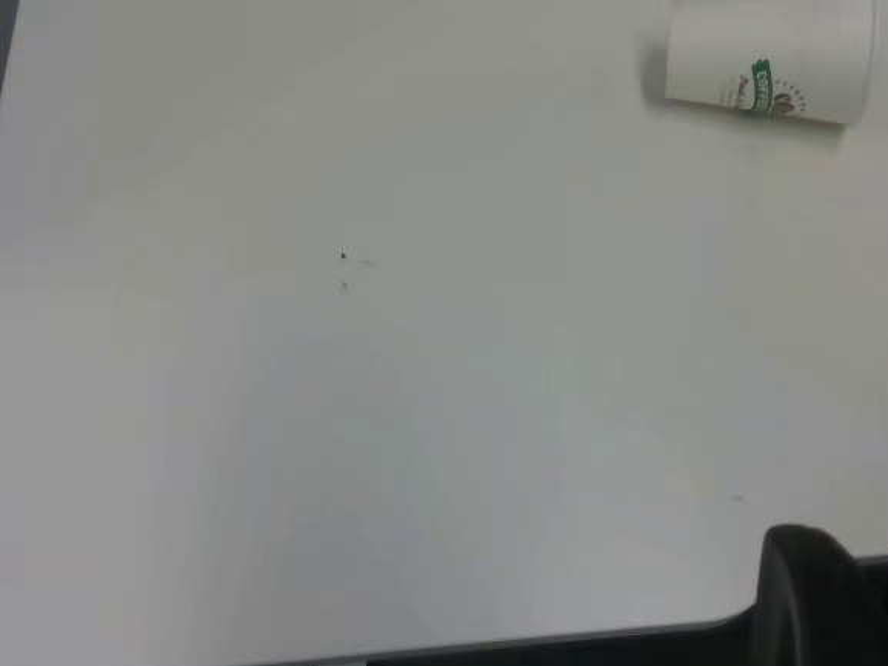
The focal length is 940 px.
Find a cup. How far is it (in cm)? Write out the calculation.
Pixel: (785, 57)
Edge pixels: (668, 48), (871, 63)
Apparent size = √((871 − 668)² + (63 − 48)²) = 204 px
Actual size ≈ 12.0 cm
Depth = focal length × actual size / apparent size = 940 × 12.0 / 204 = 55.3 cm
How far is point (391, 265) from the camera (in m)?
0.565
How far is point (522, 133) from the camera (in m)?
0.613
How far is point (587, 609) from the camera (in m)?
0.471
